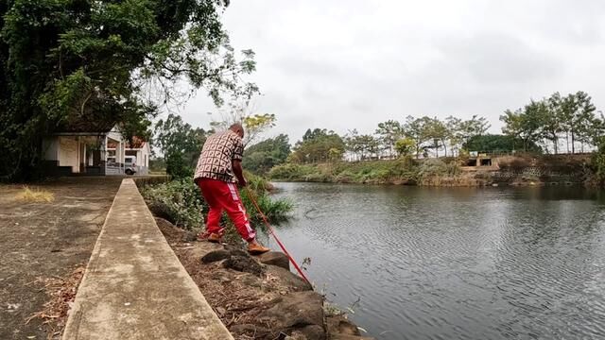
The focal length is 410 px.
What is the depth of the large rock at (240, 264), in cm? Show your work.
Edges: (223, 261), (264, 271)
Real size ≈ 38.9 cm
Size in the image = √((264 − 223)² + (271 − 261)²) = 42 px
Distance from the camera = focal length × real size ÷ size in the image = 410 × 38.9 ÷ 42 = 379.7 cm
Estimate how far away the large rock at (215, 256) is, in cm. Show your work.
Edges: (200, 259), (230, 253)
Real size ≈ 29.3 cm
Size in the image = √((230 − 200)² + (259 − 253)²) = 31 px
Distance from the camera = focal length × real size ÷ size in the image = 410 × 29.3 ÷ 31 = 387.5 cm
